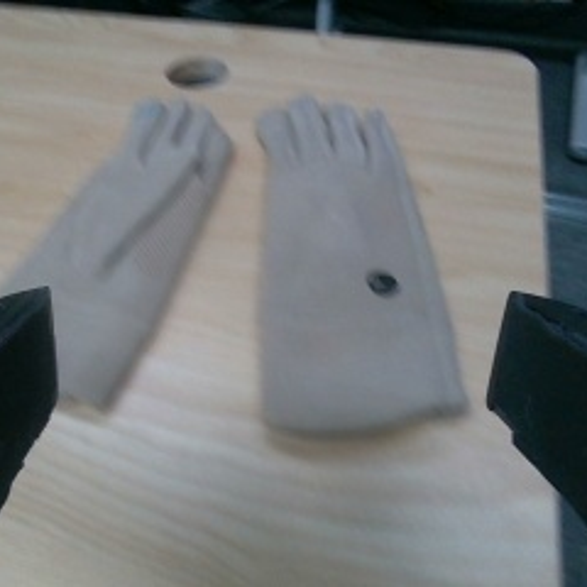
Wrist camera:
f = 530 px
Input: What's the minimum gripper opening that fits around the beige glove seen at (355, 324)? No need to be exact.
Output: 3 inches wide.
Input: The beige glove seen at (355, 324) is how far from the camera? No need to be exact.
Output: The depth is 10 inches.
